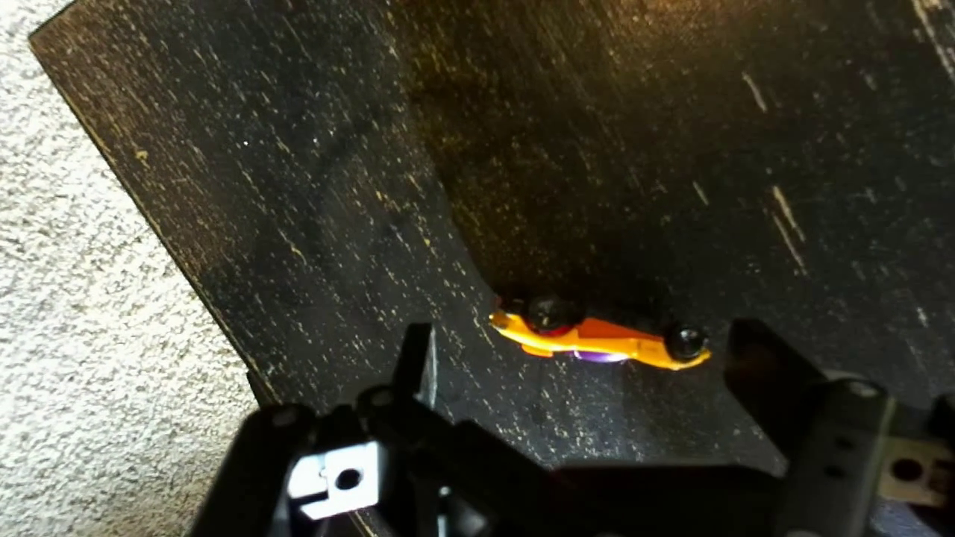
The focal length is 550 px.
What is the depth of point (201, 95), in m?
0.191
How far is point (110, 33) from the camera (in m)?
0.189
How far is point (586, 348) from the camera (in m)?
0.177
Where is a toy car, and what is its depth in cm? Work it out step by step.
Pixel: (545, 321)
Endpoints: (491, 321), (707, 342)
Size in pixels = sqrt((707 - 491)^2 + (342 - 321)^2) = 217 px
True size ≈ 7.1 cm
Depth = focal length * true size / size in pixels = 550 * 7.1 / 217 = 18.0 cm
